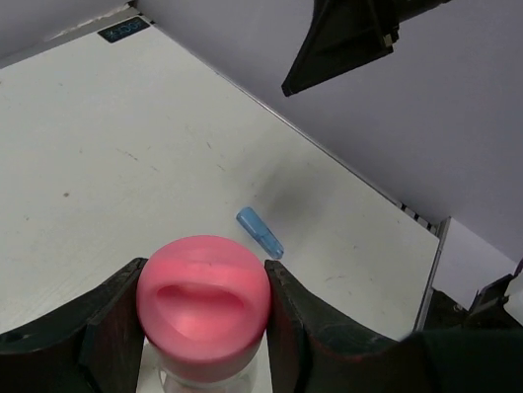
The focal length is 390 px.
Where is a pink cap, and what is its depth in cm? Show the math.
Position in the image: (202, 295)
Edges: (203, 236), (203, 381)
Apparent size = 381 - 236 = 145 px
Real size: about 4.7 cm
Depth = focal length * real size / apparent size = 390 * 4.7 / 145 = 12.6 cm
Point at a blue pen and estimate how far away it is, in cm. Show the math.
Position in the image: (249, 218)
Edges: (240, 210), (281, 257)
Apparent size = sqrt((281 - 240)^2 + (257 - 210)^2) = 62 px
Real size: about 8.7 cm
Depth = focal length * real size / apparent size = 390 * 8.7 / 62 = 54.7 cm
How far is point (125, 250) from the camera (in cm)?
47.2
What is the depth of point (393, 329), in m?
0.543
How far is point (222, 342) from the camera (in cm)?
11.3
